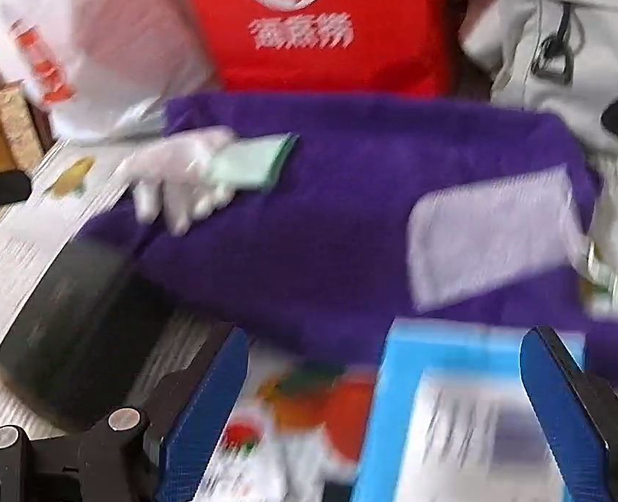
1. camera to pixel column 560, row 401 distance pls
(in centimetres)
8.0 centimetres
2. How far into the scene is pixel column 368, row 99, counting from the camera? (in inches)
14.0 inches
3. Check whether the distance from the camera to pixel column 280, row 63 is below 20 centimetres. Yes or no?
no
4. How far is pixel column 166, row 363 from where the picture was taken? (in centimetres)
28.3 centimetres
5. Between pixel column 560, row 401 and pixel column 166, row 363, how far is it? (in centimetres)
25.5 centimetres
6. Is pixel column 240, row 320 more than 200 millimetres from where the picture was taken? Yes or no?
yes
